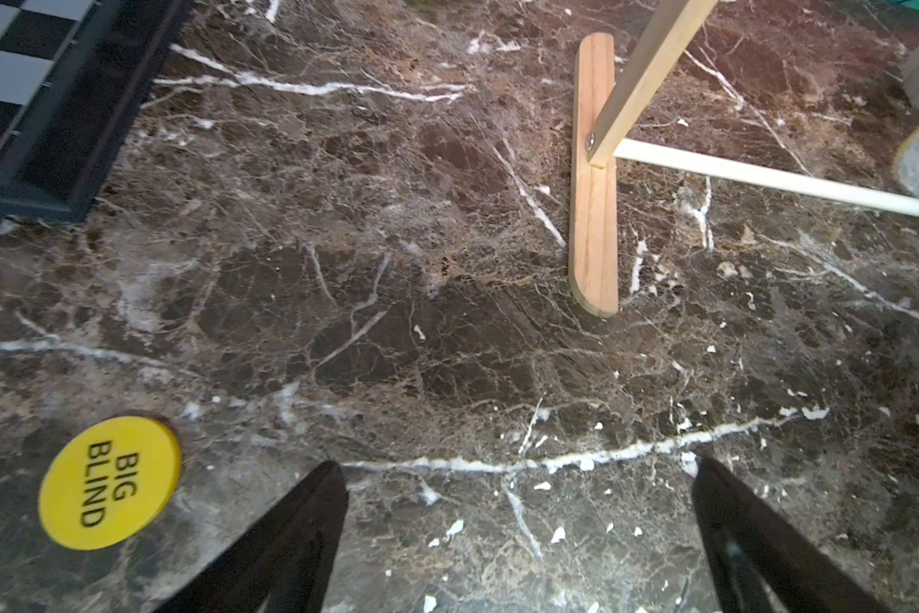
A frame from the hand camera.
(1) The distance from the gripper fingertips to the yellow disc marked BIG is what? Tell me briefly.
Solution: Roughly 20.1 centimeters.
